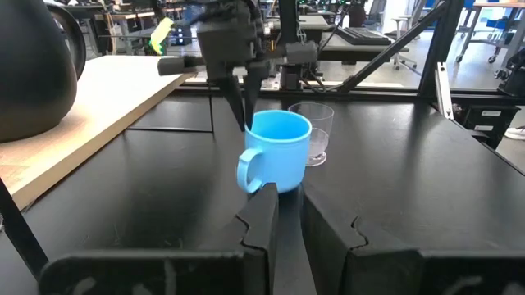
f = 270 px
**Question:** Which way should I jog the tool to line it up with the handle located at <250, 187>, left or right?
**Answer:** left

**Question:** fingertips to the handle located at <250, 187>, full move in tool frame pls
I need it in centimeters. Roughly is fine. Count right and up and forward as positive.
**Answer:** [-3, -10, 19]

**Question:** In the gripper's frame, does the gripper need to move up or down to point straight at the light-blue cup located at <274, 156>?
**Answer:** down

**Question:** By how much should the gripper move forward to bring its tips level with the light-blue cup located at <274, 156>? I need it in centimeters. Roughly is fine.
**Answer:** 19

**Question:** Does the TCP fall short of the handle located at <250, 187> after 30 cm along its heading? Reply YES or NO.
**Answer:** NO

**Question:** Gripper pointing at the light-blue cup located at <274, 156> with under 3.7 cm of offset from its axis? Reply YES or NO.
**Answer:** NO

